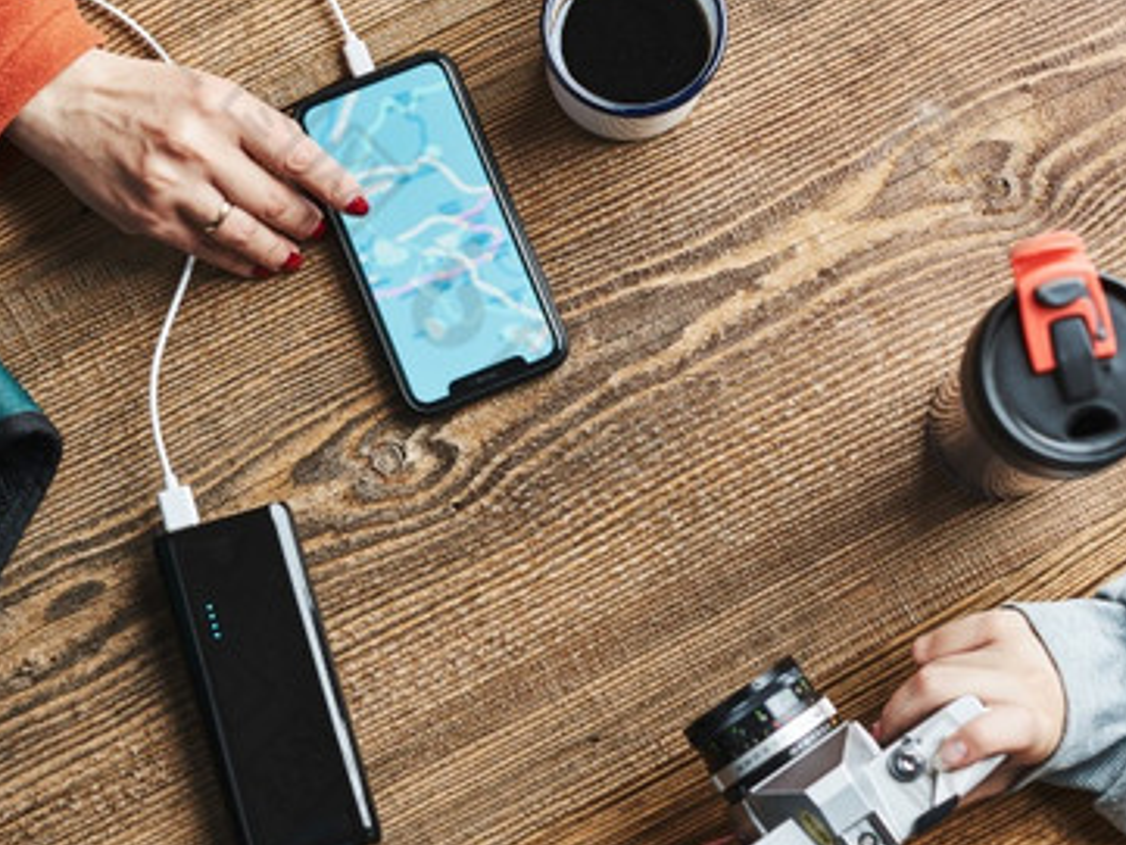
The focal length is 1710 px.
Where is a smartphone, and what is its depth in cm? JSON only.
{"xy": [435, 235], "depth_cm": 75.3}
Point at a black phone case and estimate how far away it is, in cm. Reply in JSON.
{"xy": [516, 235], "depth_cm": 75.1}
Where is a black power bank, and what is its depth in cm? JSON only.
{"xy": [266, 690], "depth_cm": 72.9}
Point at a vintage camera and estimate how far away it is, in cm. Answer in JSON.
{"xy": [812, 799], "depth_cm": 63.5}
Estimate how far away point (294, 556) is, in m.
0.738
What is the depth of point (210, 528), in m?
0.739
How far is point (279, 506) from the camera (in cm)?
74.1
